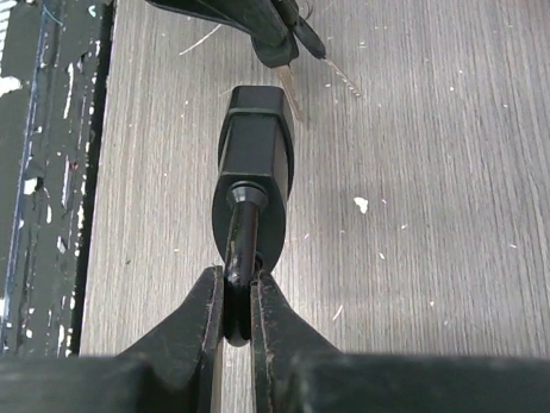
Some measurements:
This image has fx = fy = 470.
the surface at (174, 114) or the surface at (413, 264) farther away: The surface at (174, 114).
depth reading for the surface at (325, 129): 11.8 inches.
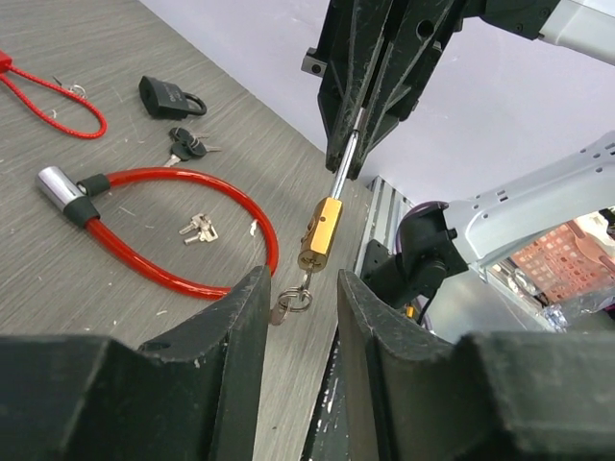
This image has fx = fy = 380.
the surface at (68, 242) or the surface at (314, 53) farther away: The surface at (68, 242).
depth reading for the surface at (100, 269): 13.0 inches.
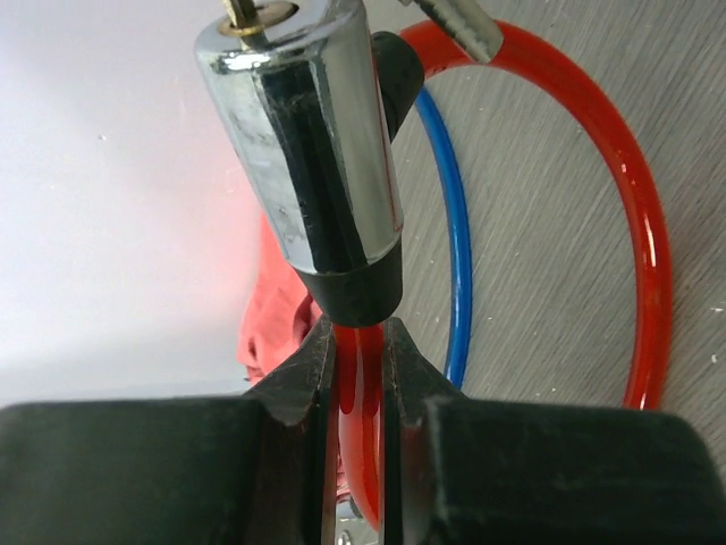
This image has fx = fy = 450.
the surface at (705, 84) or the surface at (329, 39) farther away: The surface at (705, 84).
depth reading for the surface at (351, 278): 3.5 inches.
